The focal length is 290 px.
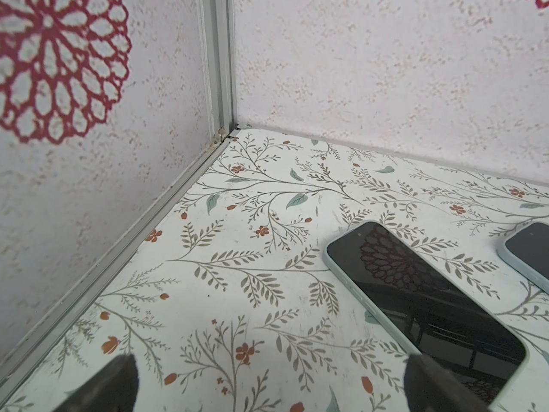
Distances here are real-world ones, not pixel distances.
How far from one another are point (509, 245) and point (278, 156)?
26.7 cm

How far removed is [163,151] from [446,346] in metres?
0.361

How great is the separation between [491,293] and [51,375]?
0.341 m

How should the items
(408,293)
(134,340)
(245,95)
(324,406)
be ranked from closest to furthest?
(324,406)
(134,340)
(408,293)
(245,95)

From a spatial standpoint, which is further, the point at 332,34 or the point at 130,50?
the point at 332,34

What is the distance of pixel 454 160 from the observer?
16.80 inches

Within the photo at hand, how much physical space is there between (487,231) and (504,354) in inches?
5.45

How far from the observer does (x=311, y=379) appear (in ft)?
0.637

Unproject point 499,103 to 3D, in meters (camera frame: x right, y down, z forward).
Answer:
(0.289, -0.123, 0.374)

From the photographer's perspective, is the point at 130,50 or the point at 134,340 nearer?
the point at 134,340

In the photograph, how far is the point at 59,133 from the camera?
246 mm

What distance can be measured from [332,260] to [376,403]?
0.101 meters

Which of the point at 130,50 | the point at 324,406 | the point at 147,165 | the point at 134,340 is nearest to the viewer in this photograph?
the point at 324,406

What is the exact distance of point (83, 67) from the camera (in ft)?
0.835

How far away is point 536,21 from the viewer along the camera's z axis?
32.3cm

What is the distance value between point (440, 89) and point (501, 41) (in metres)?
0.073

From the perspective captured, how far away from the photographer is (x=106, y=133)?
0.956 ft

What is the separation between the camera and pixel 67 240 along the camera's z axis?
27.3 cm

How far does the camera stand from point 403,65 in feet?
1.258

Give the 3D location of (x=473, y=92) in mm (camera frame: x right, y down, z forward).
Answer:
(257, -137, 376)

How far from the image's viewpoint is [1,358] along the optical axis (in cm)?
23.6

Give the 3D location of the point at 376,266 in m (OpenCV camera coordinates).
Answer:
(0.088, 0.049, 0.250)
